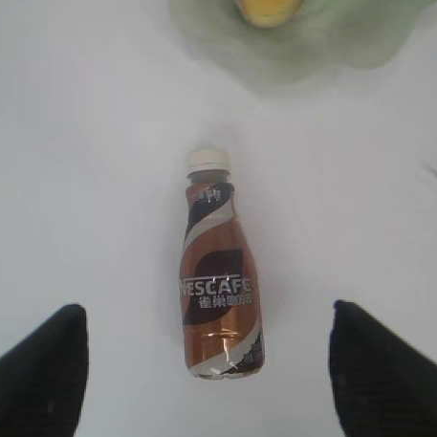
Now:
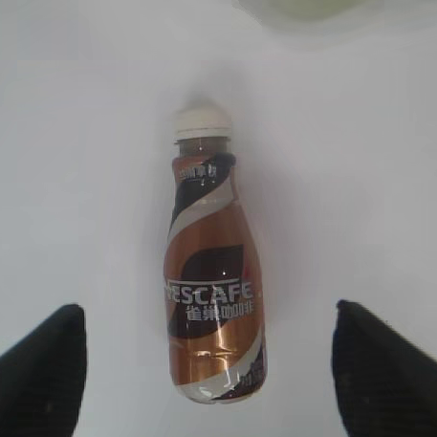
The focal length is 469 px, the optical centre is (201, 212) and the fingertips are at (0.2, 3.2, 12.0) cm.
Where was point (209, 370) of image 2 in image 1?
[217, 348]
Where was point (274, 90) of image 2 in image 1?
[261, 139]
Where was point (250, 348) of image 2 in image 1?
[250, 332]
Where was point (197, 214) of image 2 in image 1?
[206, 226]
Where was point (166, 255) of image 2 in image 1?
[182, 261]
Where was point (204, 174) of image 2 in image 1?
[210, 196]
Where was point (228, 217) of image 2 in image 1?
[230, 229]
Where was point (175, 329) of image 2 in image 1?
[189, 318]
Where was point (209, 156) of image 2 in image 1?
[214, 183]
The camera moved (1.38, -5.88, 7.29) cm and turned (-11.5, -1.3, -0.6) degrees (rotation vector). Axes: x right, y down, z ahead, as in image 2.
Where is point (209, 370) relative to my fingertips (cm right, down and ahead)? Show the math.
In image 1: (217, 348)
Lens distortion: small
Corrected for the turn = (217, 348) rotated by (11.5, 1.3, 0.6) degrees = (226, 251)
Disparity in y = 251 − 370 = -119 px
Pixels from centre = 251 − 212 = 39 px
Depth = (focal length × move down − pixels from centre × move ahead) ÷ disparity = (469 × (-5.88) − 39 × 7.29) ÷ (-119) = (-2757.72 − 284.31) ÷ (-119) = -3042.03 ÷ (-119) = 25.6 cm
Right of the camera = (x − centre x) × depth ÷ focal length = (209 − 201) × 25.6 ÷ 469 = 0.4 cm
Down from the camera = (y − centre y) × depth ÷ focal length = (370 − 212) × 25.6 ÷ 469 = 8.6 cm
Offset = (right, down, depth) − fingertips = (0.4, 8.6, 25.6) − (0.2, 3.2, 12.0) = (0.2, 5.4, 13.6) cm
Is that point where the fingertips would close? no
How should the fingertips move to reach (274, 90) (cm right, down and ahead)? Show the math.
In image 1: (261, 139)
Lens distortion: small
Corrected for the turn = (261, 139) rotated by (11.5, 1.3, 0.6) degrees = (277, 38)
Disparity in y = 38 − 90 = -52 px
Pixels from centre = 38 − 212 = -174 px
Depth = (focal length × move down − pixels from centre × move ahead) ÷ disparity = (469 × (-5.88) − (-174) × 7.29) ÷ (-52) = (-2757.72 − (-1268.46)) ÷ (-52) = -1489.26 ÷ (-52) = 28.6 cm
Right of the camera = (x − centre x) × depth ÷ focal length = (274 − 201) × 28.6 ÷ 469 = 4.5 cm
Down from the camera = (y − centre y) × depth ÷ focal length = (90 − 212) × 28.6 ÷ 469 = -7.4 cm
Offset = (right, down, depth) − fingertips = (4.5, -7.4, 28.6) − (0.2, 3.2, 12.0) = (4.3, -10.6, 16.6) cm
Is that point where the fingertips would close? no
